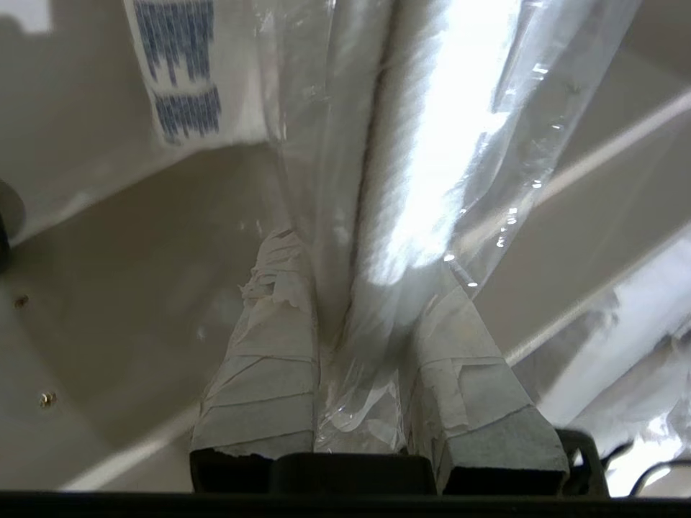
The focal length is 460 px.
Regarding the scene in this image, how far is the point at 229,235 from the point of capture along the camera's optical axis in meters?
0.261

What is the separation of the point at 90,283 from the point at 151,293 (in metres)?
0.036

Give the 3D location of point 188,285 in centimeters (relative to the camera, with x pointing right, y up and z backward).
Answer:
(-8.3, -1.4, -24.3)

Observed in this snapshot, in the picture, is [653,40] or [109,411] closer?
[109,411]

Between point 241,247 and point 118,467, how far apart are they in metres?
0.125

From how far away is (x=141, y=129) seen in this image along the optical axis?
24.5 centimetres

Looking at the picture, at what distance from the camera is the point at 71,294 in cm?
24.0

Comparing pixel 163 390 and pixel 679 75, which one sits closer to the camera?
pixel 163 390

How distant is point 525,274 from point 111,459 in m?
0.210

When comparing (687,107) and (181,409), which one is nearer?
(181,409)

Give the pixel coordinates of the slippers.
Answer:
(418,143)

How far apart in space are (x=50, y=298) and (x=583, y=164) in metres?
0.303

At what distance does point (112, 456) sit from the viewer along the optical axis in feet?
0.639

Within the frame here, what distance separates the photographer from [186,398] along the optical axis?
21.1 cm

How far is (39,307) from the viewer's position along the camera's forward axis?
0.773ft

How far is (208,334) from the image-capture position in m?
0.229

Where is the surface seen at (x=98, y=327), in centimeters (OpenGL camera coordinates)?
(-12.6, -3.5, -22.9)

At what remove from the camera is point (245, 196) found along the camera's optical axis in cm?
27.4
